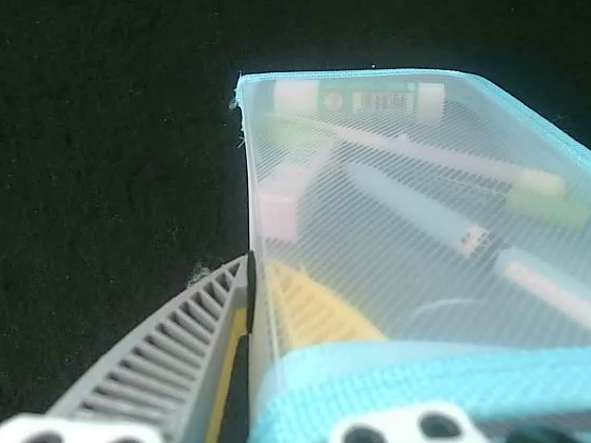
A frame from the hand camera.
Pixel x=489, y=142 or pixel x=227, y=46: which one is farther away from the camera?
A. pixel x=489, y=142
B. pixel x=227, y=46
B
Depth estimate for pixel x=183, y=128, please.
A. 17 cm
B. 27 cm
B
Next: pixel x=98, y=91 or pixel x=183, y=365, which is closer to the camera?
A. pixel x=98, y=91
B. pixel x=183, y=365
B
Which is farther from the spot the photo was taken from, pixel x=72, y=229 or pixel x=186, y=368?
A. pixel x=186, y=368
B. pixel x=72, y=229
B
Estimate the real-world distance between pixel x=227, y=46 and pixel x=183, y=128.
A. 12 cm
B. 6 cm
B
